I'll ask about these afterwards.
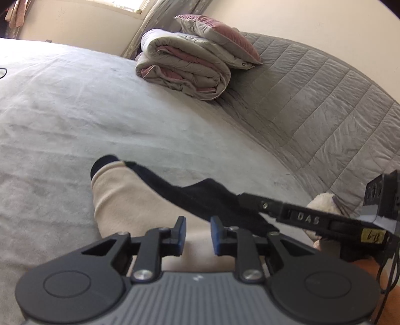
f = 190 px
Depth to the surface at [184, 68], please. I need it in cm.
83.2 centimetres
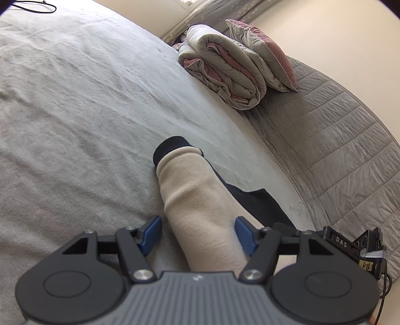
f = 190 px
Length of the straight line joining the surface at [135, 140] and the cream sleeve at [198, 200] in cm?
10.6 centimetres
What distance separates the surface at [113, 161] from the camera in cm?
15.4 centimetres
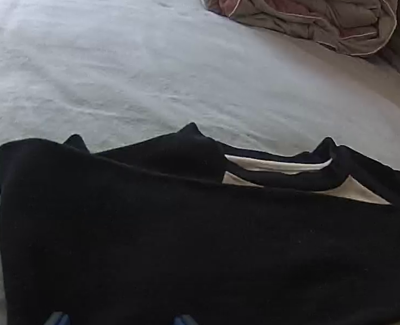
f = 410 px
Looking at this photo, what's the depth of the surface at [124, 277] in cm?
16.8 centimetres
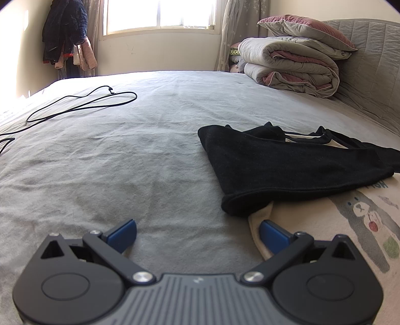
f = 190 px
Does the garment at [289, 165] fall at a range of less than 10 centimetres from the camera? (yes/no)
no
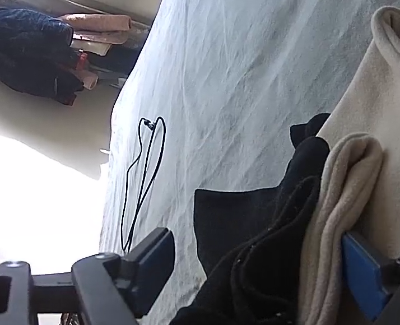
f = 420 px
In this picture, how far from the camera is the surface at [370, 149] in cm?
15.4 centimetres
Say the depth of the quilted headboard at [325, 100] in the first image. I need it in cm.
64.9 centimetres
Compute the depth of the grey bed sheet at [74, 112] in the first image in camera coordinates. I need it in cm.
31.4 centimetres
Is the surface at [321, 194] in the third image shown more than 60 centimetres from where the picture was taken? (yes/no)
no
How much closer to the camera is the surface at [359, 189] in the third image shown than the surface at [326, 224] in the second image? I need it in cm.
27.9 centimetres
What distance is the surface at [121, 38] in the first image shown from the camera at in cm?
159.9 centimetres
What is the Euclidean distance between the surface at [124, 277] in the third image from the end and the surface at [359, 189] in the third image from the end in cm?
22.8 centimetres
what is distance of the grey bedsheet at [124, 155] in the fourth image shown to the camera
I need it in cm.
22.9 centimetres
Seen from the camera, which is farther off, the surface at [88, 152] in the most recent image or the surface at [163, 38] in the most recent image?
the surface at [88, 152] in the most recent image
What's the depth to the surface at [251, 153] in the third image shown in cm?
32.1 centimetres
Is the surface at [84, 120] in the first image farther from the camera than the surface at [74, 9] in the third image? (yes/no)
no
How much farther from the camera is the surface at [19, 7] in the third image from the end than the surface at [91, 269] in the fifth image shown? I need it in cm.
46.4 centimetres
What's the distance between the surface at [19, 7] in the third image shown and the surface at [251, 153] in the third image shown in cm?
45.8 centimetres
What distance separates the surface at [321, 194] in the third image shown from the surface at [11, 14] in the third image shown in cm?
49.1 centimetres
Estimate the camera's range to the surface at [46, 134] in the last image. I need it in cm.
252.0 centimetres
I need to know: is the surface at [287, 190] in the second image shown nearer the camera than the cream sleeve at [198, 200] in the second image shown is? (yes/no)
no
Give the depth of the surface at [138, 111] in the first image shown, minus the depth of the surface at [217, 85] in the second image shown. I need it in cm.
-39.6 centimetres
